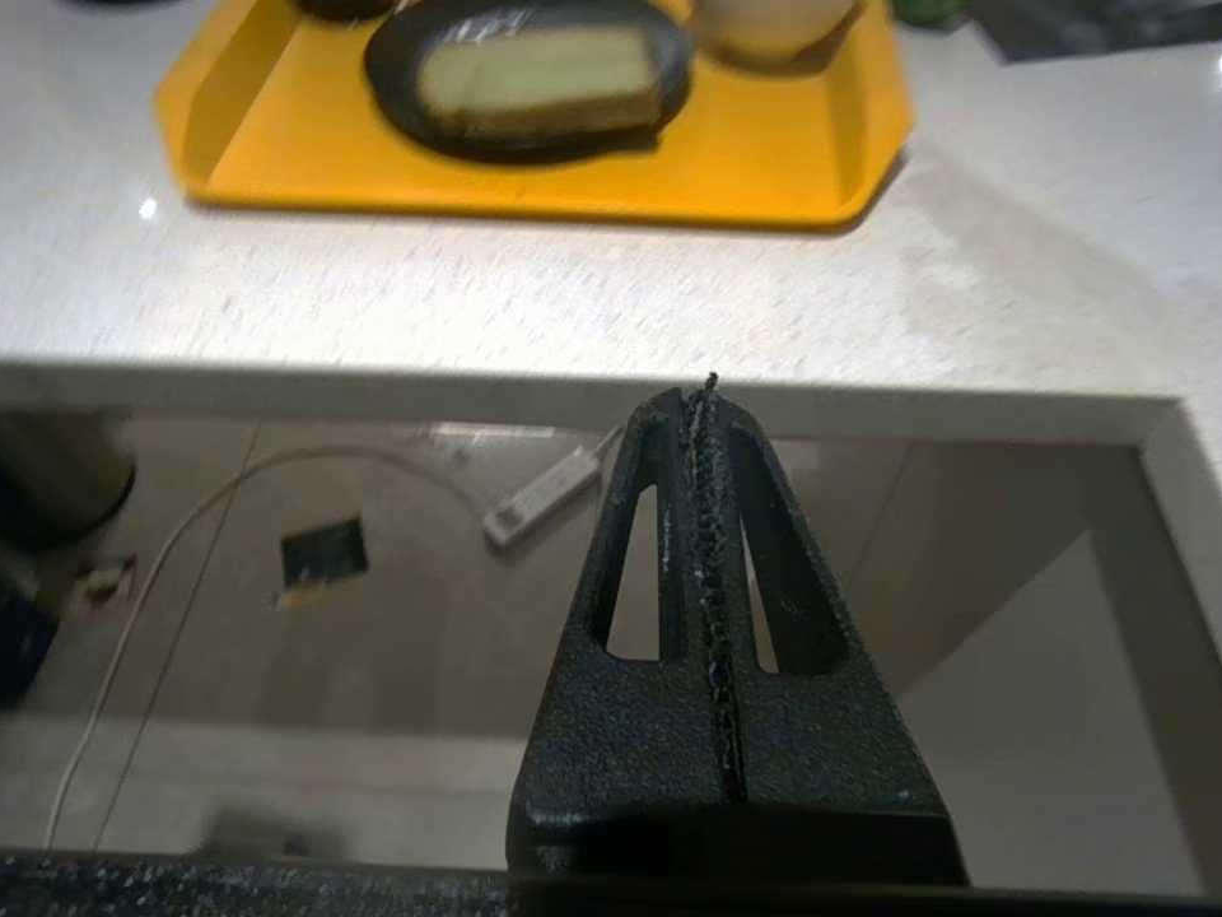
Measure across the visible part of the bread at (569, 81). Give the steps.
Actual size ≈ 13.5 cm
Edge pixels: (419, 90), (655, 76)
Size in the image = √((655 - 419)² + (90 - 76)²) = 236 px
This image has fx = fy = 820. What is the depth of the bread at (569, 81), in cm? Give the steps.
Depth = focal length · actual size / size in the image = 820 · 13.5 / 236 = 46.9 cm
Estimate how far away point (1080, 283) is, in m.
0.41
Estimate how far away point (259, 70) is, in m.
0.53
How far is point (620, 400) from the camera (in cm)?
38.4
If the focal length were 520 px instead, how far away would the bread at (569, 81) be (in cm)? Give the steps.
Depth = focal length · actual size / size in the image = 520 · 13.5 / 236 = 29.7 cm
